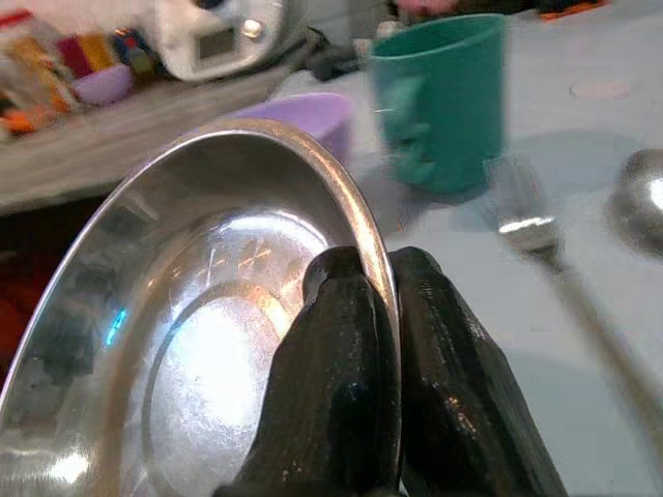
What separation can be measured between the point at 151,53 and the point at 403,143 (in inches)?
39.25

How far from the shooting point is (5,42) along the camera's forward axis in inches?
39.95

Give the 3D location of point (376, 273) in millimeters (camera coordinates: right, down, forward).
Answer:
(8, 6, 79)

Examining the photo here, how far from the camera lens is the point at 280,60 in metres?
0.774

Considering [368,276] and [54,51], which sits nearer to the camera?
[368,276]

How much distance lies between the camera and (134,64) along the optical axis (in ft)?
3.309

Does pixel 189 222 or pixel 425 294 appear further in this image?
pixel 189 222

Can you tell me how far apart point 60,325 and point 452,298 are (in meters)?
0.160

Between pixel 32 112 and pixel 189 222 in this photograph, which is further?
pixel 32 112

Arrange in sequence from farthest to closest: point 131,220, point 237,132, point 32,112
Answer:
point 32,112 > point 131,220 > point 237,132

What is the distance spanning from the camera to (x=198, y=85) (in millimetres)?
804

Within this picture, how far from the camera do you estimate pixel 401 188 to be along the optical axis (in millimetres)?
277

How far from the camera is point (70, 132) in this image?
794mm

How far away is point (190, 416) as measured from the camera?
14.3 cm

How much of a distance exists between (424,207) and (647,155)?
11.6cm

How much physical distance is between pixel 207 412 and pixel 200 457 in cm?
1.3

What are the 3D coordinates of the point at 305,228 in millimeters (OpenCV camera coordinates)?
(-9, -5, 141)

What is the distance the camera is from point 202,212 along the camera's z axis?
0.166m

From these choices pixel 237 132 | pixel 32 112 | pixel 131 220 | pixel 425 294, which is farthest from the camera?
pixel 32 112

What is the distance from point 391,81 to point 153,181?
0.426 feet

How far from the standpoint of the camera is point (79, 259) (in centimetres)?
16.5

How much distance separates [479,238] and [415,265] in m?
0.146

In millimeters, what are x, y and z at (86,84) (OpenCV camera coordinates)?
(-551, -353, 931)
